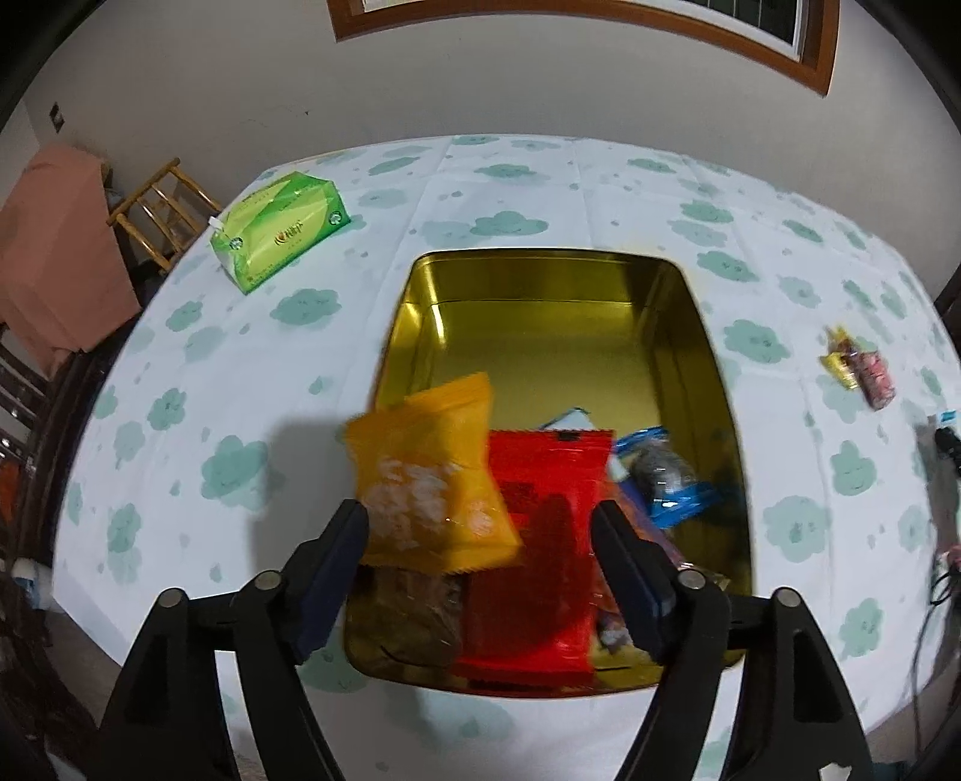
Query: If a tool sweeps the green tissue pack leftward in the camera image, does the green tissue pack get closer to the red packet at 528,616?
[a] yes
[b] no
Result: b
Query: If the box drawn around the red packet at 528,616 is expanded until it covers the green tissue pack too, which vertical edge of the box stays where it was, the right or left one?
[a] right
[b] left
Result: a
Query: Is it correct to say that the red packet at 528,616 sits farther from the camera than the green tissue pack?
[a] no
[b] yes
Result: a
